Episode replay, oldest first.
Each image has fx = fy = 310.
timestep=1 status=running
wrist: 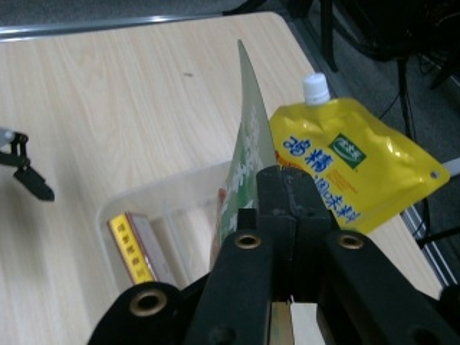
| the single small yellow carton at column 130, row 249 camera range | 0.30 m |
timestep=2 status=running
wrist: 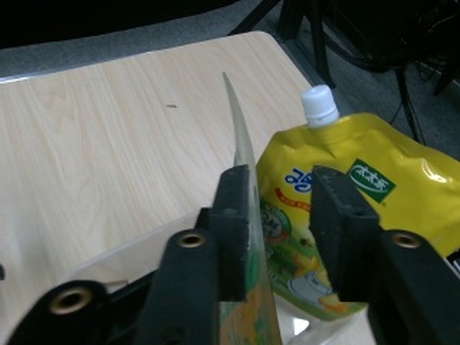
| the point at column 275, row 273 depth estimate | 0.28 m |
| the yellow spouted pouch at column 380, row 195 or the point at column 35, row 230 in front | The yellow spouted pouch at column 380, row 195 |
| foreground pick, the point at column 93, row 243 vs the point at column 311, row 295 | The point at column 311, row 295 |
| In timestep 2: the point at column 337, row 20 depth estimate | 1.51 m |
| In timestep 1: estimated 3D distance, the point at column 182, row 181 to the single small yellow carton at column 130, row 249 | 0.08 m |
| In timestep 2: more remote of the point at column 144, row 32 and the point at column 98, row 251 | The point at column 144, row 32 |
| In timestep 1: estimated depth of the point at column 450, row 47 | 1.60 m |
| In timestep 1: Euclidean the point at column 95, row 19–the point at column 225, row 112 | 1.15 m |
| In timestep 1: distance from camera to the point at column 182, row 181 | 0.33 m |
